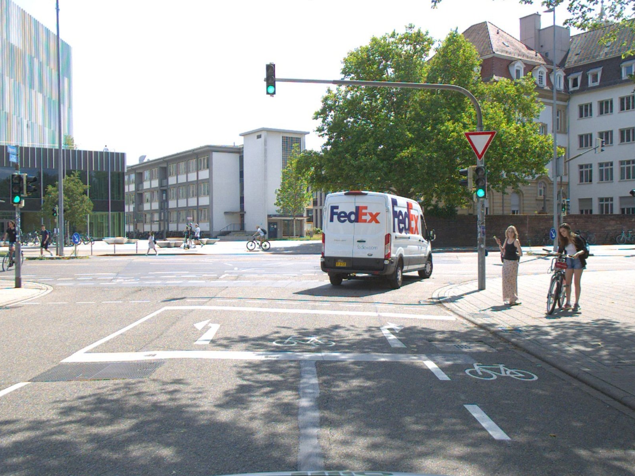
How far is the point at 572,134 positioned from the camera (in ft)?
230

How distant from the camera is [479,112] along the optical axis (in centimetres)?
4693

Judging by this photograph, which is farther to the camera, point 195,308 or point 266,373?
point 195,308

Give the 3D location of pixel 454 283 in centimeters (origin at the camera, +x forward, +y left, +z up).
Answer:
(1931, -412, -130)

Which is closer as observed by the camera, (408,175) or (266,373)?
(266,373)

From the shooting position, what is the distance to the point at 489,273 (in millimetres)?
22750

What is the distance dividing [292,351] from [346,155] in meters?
39.9

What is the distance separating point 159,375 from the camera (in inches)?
269

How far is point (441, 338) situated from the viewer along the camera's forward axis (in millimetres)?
9642

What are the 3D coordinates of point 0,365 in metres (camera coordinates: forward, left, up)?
(7.57, 3.77, -1.45)

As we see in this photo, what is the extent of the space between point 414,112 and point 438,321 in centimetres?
3732

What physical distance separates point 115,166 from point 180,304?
6616 cm

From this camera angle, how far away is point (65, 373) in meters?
7.17

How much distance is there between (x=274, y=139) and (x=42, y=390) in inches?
2905

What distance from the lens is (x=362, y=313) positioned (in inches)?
487

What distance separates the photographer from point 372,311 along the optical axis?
1255cm

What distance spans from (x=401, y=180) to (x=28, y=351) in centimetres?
3696

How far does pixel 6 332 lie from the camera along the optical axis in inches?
413

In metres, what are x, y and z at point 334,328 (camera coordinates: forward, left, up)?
(10.41, -0.28, -1.40)

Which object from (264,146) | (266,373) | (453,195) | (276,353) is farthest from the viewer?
(264,146)

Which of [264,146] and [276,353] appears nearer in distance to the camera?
[276,353]

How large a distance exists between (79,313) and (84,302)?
248cm

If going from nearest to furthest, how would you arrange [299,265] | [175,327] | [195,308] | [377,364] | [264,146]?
[377,364] → [175,327] → [195,308] → [299,265] → [264,146]
